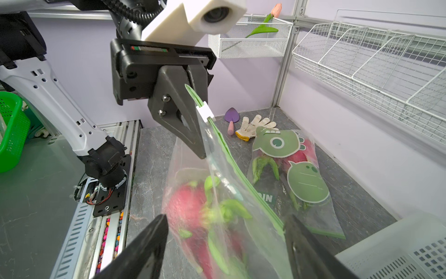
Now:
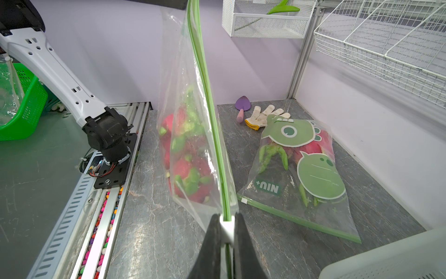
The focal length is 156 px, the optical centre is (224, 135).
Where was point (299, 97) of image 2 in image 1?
[283, 105]
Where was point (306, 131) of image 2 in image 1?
[292, 141]
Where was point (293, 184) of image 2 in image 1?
[284, 192]
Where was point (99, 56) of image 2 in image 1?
[85, 79]
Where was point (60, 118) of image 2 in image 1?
[45, 145]
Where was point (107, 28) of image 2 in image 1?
[94, 52]
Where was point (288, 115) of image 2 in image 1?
[274, 124]
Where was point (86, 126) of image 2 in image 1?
[85, 156]
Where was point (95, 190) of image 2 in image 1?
[95, 218]
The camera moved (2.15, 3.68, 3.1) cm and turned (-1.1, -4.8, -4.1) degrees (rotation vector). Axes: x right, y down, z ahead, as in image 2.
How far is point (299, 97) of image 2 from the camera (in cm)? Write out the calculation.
Match in image 1: (283, 105)
Lens distortion: small
With the camera's turn undone = (283, 105) rotated by (1.1, 4.8, 4.1) degrees = (301, 106)
Disparity in y = 106 - 97 = 9 px, too small to triangulate
Depth by eye ≈ 80.5 cm
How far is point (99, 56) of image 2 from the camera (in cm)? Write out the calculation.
Match in image 1: (85, 79)
Lens distortion: small, but non-square pixels can throw off triangulation
Depth by eye ≈ 58.1 cm
